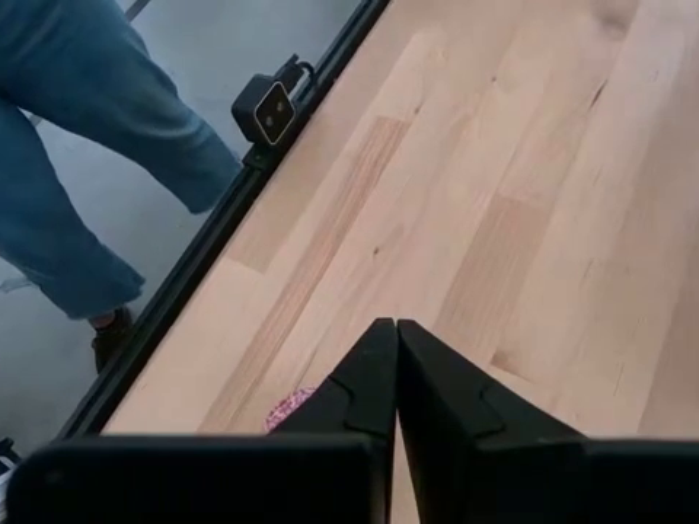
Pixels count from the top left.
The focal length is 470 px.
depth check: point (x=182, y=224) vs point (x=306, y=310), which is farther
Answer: point (x=182, y=224)
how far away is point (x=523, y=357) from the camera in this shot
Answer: about 319 millimetres
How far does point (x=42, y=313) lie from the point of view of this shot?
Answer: about 1355 millimetres
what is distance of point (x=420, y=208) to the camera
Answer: about 384 millimetres
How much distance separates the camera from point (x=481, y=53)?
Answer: about 444 millimetres
